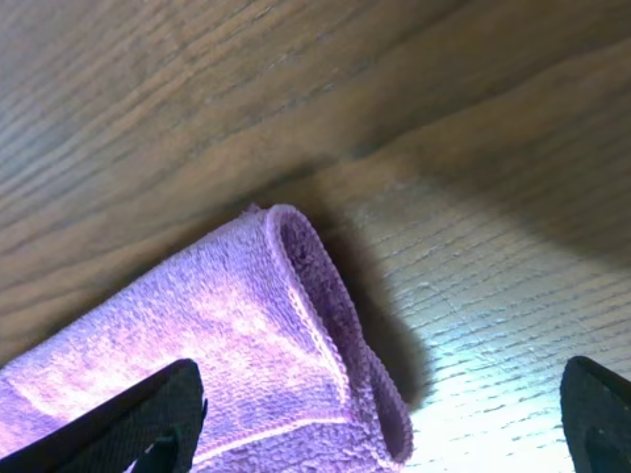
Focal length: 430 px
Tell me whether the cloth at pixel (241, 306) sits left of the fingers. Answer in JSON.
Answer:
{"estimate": true}
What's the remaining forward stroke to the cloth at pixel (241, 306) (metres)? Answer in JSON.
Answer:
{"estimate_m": 0.040}
